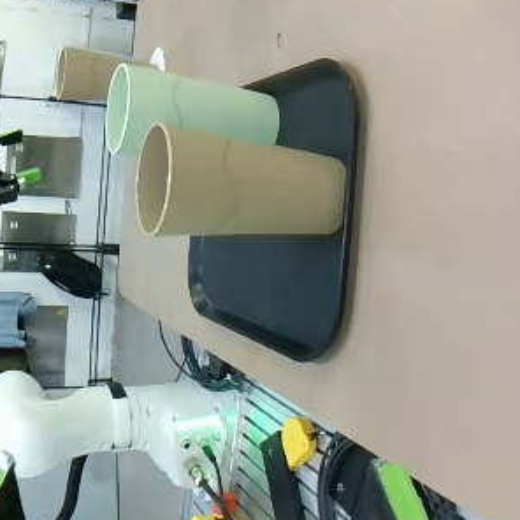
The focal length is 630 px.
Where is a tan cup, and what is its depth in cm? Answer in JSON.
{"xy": [202, 185], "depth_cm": 43.9}
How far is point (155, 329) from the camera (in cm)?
354.8
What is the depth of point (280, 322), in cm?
60.2
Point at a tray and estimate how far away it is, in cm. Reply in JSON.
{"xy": [273, 290], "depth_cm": 61.8}
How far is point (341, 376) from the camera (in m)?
0.506
